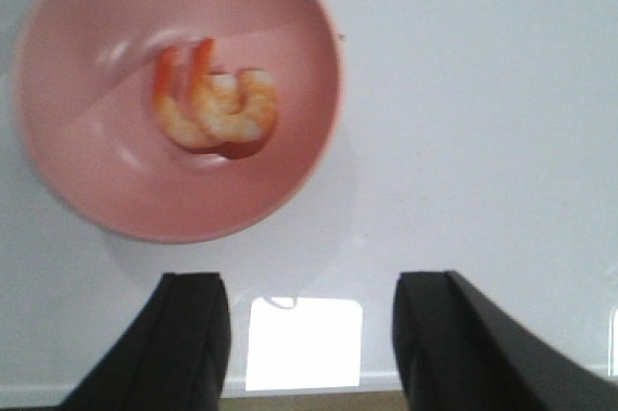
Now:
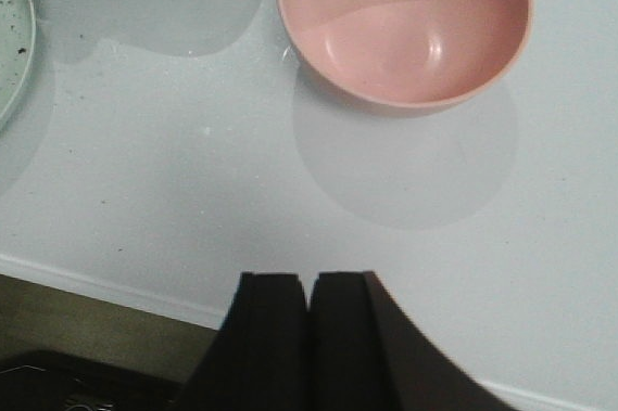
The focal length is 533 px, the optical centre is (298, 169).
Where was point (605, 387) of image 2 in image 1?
hidden
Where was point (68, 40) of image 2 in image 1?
out of view
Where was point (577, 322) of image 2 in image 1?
hidden
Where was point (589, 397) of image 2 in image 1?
hidden
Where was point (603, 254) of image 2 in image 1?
[464, 223]
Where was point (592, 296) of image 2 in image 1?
[457, 268]
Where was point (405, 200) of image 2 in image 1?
hidden
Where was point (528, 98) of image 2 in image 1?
[377, 69]
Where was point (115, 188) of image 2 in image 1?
out of view
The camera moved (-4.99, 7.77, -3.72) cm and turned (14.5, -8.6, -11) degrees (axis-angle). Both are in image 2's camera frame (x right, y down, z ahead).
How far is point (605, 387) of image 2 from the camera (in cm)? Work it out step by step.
Match in image 1: hidden, so can't triangulate
Depth ~ 28.6 cm
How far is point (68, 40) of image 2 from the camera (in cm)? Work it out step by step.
Match in image 1: out of view, so can't triangulate
Depth ~ 33.2 cm
